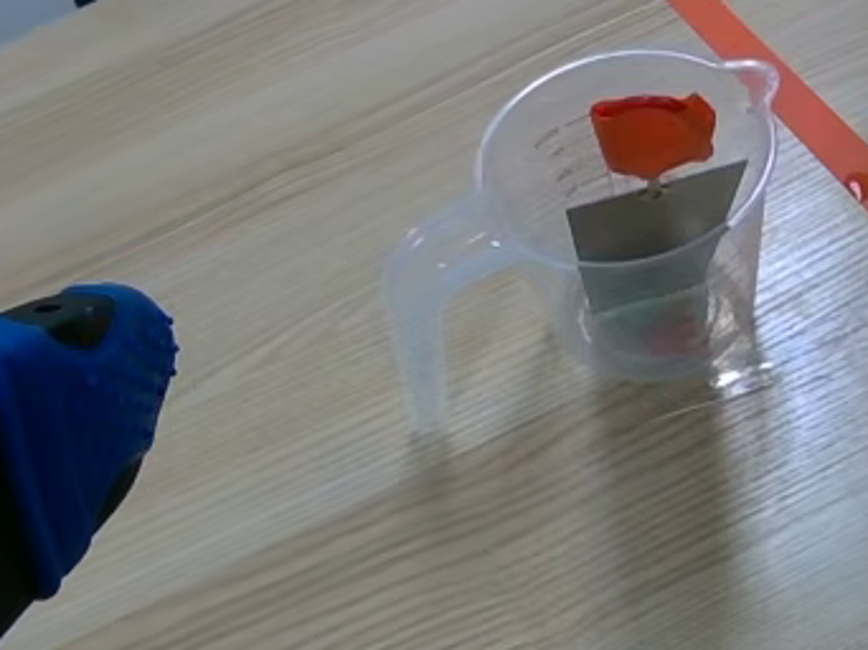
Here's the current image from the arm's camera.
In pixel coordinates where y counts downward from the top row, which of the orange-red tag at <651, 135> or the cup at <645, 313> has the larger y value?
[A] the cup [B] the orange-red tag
A
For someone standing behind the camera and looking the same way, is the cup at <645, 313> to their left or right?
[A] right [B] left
A
